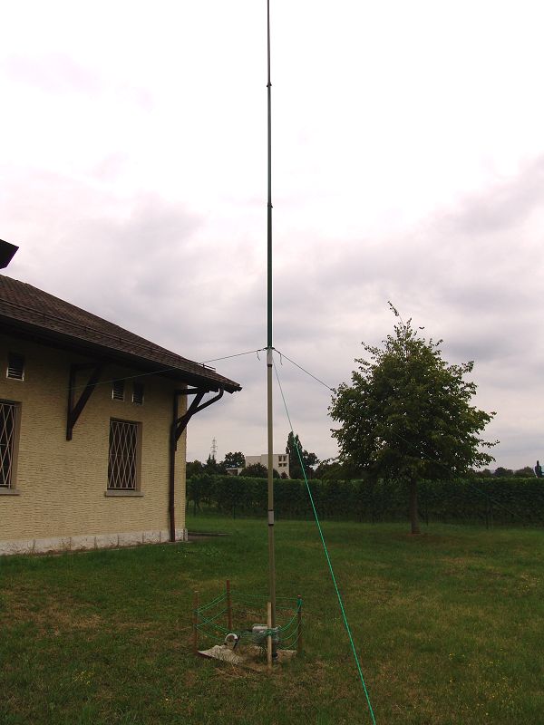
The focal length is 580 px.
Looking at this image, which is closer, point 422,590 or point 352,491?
point 422,590

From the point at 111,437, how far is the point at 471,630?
9.09 meters

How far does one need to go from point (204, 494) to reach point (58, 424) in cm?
2466

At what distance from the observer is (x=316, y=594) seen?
10.5 meters

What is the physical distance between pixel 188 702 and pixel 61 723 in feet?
3.90

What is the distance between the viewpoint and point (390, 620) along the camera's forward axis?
29.4 ft

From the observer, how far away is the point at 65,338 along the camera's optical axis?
37.7 ft

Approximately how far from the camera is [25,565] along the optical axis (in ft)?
33.3

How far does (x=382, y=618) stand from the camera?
29.8ft

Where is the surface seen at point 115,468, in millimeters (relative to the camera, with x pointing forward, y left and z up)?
(14203, 3801, -2589)

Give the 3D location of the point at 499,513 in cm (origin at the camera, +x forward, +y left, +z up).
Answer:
(2891, -1123, -747)

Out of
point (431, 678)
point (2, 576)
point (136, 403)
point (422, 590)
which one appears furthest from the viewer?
point (136, 403)

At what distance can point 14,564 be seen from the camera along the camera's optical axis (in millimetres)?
10078

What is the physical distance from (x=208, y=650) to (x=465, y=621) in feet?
14.0

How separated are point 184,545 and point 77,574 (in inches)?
184

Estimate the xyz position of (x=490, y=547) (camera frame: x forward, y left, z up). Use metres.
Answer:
(17.31, -6.49, -5.49)

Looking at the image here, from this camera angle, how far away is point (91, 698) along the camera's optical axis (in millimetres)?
5539

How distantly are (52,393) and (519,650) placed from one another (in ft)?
32.2

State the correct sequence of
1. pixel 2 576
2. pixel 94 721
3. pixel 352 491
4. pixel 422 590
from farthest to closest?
pixel 352 491, pixel 422 590, pixel 2 576, pixel 94 721

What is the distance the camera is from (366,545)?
17.7 meters

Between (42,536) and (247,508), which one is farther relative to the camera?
(247,508)

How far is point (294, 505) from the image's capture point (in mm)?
34500

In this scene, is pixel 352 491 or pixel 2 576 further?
pixel 352 491
